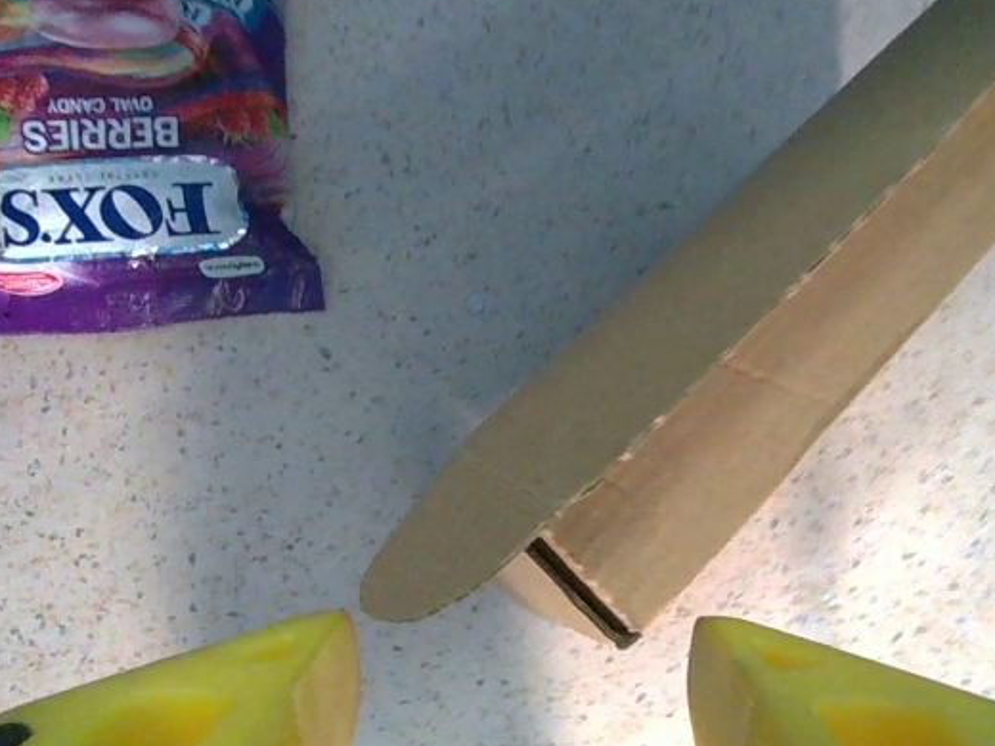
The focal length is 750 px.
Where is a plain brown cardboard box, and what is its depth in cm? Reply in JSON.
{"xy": [641, 421], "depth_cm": 12.8}
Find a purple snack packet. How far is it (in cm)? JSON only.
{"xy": [119, 144], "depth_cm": 26.2}
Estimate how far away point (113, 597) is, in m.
0.285
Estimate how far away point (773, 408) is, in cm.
15.3
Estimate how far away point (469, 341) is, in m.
0.307
